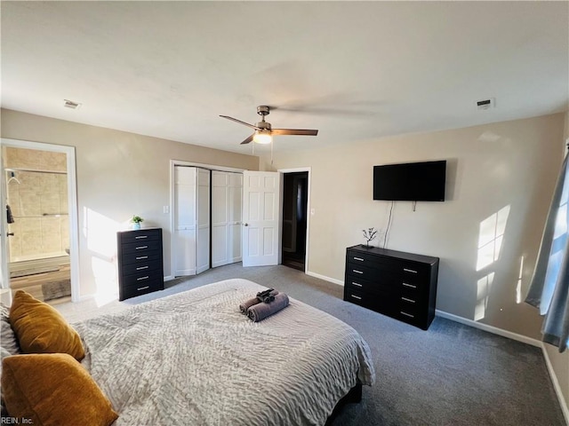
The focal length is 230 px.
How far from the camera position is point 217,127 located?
3.16 meters

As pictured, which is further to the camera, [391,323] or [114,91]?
[391,323]

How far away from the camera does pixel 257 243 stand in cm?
499

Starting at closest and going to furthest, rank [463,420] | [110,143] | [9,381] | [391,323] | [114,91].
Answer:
[9,381]
[463,420]
[114,91]
[391,323]
[110,143]

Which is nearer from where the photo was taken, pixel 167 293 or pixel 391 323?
pixel 391 323

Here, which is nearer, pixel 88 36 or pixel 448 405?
pixel 88 36

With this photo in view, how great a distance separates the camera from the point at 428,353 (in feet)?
7.64

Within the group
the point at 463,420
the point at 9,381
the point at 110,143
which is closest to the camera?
the point at 9,381

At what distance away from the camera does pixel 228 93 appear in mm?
2115

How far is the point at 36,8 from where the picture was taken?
1182 mm

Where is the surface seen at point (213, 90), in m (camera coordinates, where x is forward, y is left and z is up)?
(2.05, 0.64, 1.11)

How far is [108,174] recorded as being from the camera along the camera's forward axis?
338 centimetres

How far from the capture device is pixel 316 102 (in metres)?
2.27

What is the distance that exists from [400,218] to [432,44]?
95.1 inches

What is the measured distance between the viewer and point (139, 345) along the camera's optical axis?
4.79ft

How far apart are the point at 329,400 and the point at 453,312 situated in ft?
8.36

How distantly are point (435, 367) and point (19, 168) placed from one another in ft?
24.7

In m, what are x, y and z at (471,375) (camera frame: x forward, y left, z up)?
(2.05, -1.68, -1.47)

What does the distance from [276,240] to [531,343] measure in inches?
157

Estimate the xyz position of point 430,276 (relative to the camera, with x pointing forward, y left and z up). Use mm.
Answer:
(2711, -1740, -756)

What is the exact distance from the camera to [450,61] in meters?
1.55

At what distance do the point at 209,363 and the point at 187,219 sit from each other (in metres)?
3.35

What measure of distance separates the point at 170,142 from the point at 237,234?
7.75 ft
